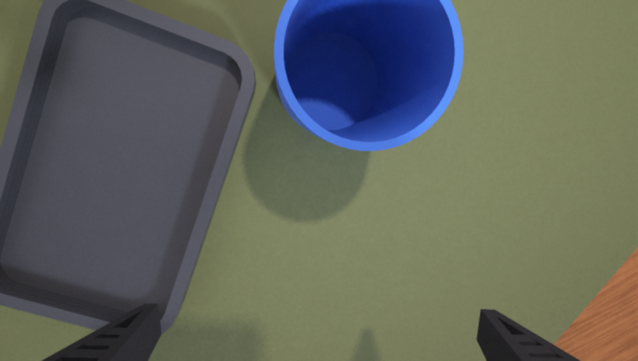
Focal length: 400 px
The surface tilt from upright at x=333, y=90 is 90°.
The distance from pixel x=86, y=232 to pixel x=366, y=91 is 13.4 cm.
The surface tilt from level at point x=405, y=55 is 88°.
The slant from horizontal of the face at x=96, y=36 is 0°.
